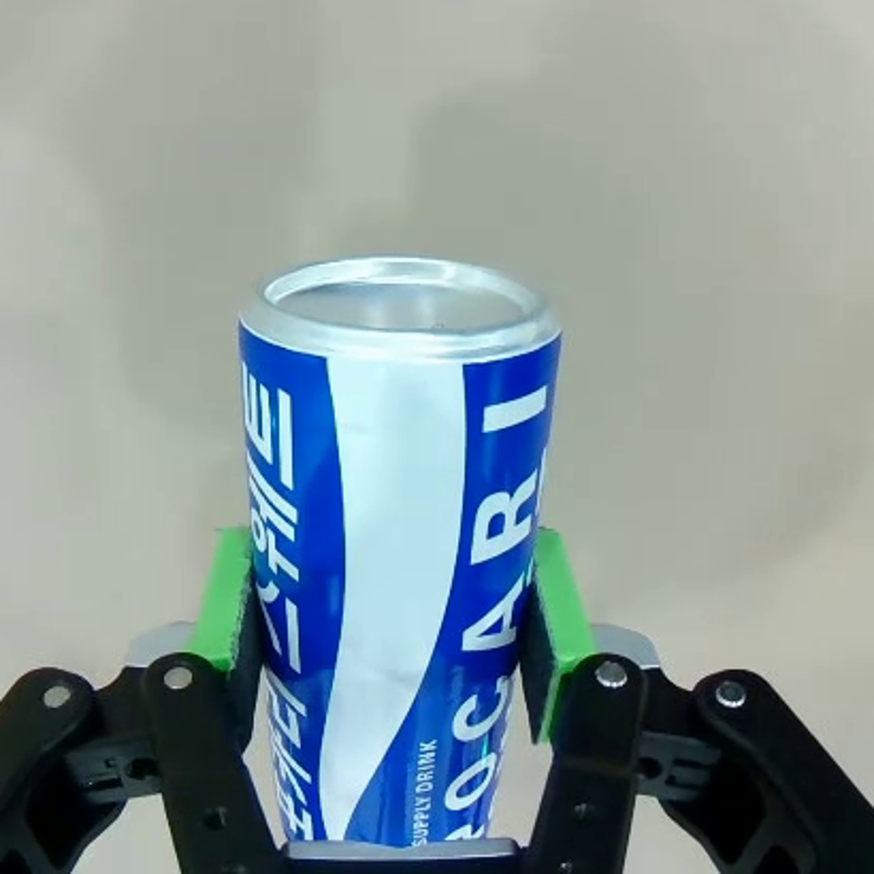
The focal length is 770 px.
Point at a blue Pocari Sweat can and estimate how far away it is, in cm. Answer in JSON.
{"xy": [395, 374], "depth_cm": 9.9}
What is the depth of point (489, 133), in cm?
23.6
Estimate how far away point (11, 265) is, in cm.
22.4
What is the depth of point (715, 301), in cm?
26.1
